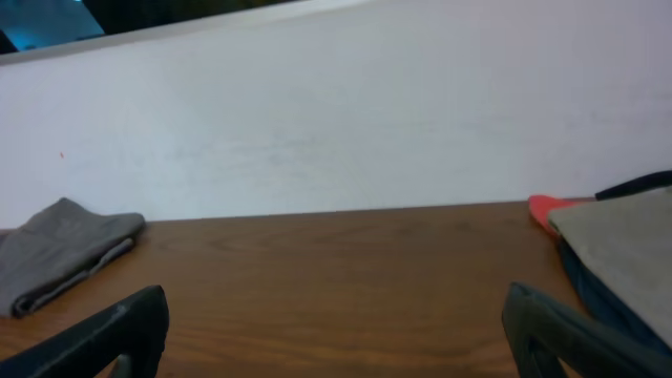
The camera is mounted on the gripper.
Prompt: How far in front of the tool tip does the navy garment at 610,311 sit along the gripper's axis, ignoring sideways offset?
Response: 7.2 inches

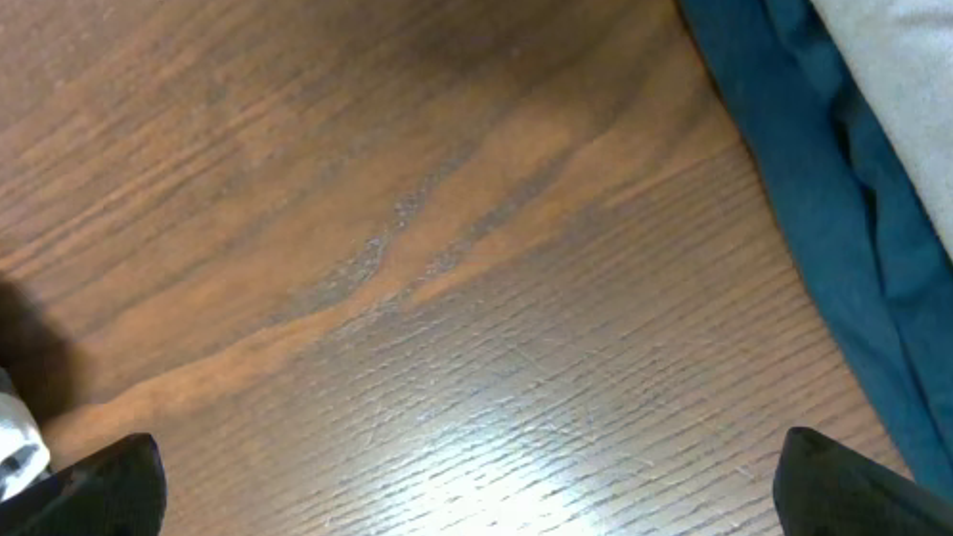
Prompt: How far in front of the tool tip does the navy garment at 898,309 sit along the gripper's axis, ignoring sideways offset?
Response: 3.8 inches

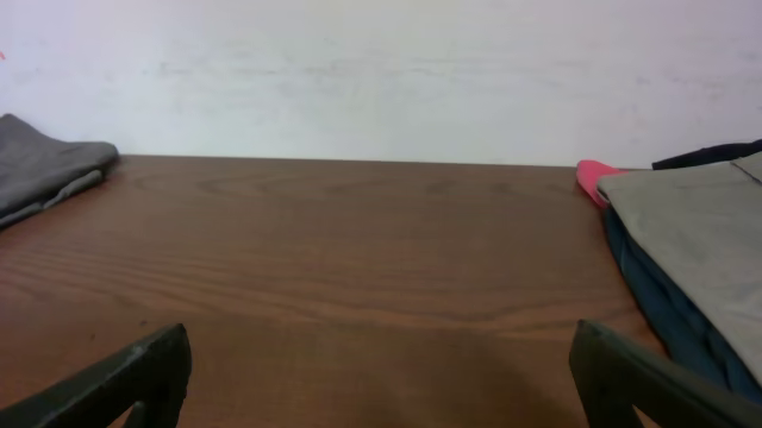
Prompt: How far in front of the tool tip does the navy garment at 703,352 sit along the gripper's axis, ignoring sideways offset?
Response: 5.7 inches

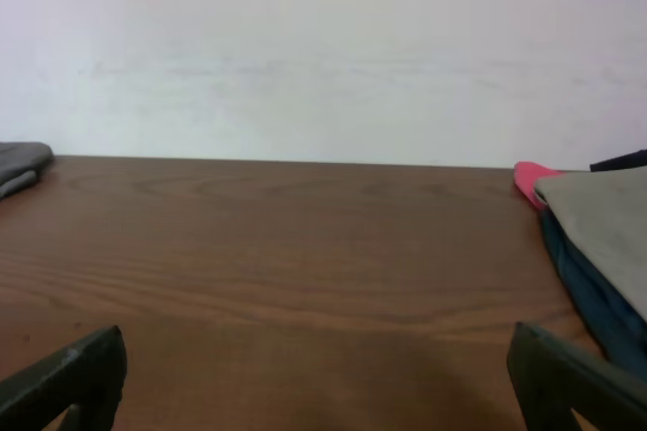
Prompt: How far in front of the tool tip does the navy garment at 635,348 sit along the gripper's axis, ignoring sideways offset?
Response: 5.9 inches

